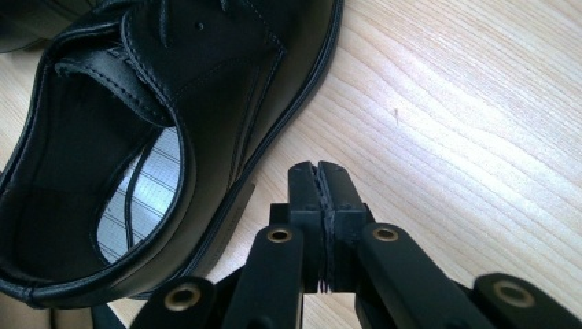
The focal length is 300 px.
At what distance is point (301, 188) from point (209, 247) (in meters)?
0.10

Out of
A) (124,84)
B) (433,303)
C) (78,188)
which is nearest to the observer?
(433,303)

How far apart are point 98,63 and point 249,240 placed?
0.13 metres

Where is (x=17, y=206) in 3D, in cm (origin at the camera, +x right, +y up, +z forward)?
(-11.4, -1.8, 12.4)

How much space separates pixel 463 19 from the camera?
189 mm

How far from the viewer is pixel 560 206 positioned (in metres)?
0.17

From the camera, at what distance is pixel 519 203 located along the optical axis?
0.17 m

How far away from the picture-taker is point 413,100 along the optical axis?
0.19 meters

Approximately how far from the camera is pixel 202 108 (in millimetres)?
119

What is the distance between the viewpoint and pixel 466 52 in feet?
0.61

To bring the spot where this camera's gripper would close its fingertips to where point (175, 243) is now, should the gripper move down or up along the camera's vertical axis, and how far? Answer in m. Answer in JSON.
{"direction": "down", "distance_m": 0.028}

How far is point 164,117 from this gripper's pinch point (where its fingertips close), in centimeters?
6.3

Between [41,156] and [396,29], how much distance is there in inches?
8.28

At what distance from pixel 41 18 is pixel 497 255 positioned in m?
0.32

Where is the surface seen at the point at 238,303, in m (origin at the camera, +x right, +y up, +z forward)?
(-0.009, -0.024, 0.051)

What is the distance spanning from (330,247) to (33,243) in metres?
0.13

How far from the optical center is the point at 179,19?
0.12 metres

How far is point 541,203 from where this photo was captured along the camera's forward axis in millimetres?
168

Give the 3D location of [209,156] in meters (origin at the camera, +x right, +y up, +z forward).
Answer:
(-0.034, 0.003, 0.125)

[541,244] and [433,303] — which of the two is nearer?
[433,303]

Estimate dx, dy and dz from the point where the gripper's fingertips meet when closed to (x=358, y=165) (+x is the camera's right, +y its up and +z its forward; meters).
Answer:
(0.034, 0.006, 0.076)

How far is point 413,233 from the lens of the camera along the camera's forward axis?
0.18 m

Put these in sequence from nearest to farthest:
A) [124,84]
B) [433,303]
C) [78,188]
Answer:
[433,303], [124,84], [78,188]

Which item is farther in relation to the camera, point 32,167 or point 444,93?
point 444,93

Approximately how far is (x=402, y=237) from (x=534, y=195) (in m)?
0.15

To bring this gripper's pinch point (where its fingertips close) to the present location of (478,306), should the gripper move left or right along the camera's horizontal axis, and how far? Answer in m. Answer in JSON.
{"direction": "right", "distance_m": 0.026}
